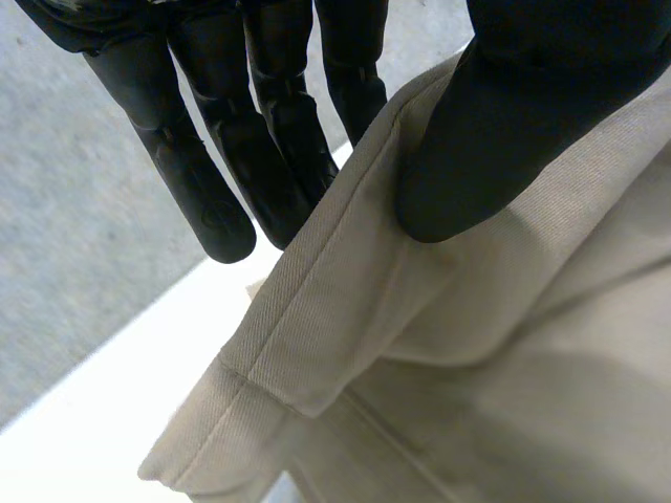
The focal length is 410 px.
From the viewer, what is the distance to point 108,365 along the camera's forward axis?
19.26 inches

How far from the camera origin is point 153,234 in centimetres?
54.1

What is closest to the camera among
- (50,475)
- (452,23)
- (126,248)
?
(50,475)

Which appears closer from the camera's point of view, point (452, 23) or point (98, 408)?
point (98, 408)

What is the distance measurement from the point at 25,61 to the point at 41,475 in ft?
1.430

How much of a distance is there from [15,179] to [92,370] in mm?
238

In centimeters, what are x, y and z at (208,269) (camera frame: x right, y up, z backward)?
(-17.2, -2.0, -55.2)

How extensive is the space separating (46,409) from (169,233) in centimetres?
25.0

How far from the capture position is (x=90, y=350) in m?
0.522

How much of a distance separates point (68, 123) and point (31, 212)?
0.368 ft

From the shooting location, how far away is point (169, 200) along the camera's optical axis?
1.785 ft

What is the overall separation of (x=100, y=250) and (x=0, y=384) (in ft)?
0.620

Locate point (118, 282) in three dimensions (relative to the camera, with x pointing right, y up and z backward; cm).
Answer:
(-28.1, -3.5, -52.8)

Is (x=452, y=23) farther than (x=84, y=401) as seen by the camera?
Yes

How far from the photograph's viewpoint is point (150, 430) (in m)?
0.378

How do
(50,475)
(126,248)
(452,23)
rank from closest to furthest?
(50,475) → (126,248) → (452,23)

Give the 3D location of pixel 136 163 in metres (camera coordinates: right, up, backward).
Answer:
(-0.253, 0.116, -0.519)

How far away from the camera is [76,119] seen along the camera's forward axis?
1.577 feet

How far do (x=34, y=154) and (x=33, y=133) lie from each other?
2.3 centimetres

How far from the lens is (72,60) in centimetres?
47.2

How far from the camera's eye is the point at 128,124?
1.670 ft

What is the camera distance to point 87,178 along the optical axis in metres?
0.495
